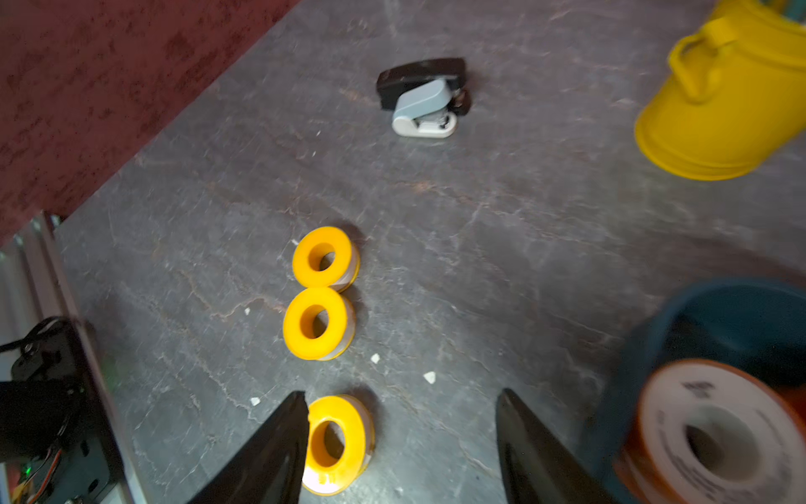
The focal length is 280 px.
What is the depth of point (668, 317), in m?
0.151
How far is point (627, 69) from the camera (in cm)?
28.7
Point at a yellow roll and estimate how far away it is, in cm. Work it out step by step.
Position in the image: (325, 240)
Edge pixels: (322, 286), (331, 227)
Apparent span = sqrt((331 - 322)^2 + (286 - 227)^2) = 60 px
True span ≈ 5.3 cm
Depth = focal length * true span / apparent span = 280 * 5.3 / 60 = 24.7 cm
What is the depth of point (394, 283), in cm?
26.3
